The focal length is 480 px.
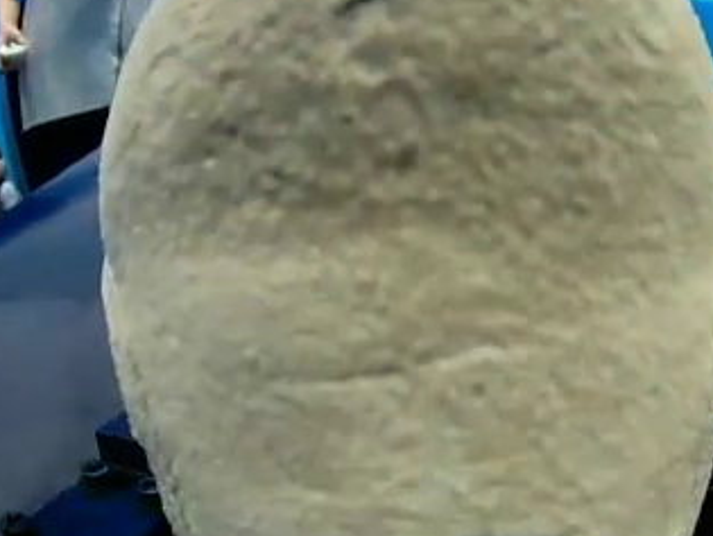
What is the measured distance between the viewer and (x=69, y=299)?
0.228 metres

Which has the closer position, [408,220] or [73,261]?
[408,220]

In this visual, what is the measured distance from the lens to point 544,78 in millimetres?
41

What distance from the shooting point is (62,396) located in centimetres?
16.5

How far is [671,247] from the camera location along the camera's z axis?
0.044m

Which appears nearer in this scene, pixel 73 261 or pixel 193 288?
pixel 193 288

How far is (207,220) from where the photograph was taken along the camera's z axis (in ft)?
0.165

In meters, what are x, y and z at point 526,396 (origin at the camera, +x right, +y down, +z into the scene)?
(0.016, 0.013, 0.044)

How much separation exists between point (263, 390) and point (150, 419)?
21 millimetres

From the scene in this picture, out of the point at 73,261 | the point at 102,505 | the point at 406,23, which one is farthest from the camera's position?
the point at 73,261

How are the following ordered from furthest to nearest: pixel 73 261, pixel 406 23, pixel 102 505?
pixel 73 261
pixel 102 505
pixel 406 23

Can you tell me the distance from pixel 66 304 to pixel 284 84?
0.782 feet

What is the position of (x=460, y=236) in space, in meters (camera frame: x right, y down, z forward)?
(0.010, -0.003, 0.045)

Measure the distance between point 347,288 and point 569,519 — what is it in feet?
0.112

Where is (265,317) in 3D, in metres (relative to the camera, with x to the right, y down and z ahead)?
(-0.009, 0.005, 0.048)

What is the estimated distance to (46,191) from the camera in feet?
1.316

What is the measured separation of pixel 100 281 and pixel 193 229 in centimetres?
22.9

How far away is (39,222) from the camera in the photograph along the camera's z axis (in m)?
0.329

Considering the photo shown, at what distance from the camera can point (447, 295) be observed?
0.149 feet

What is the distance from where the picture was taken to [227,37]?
4.5cm
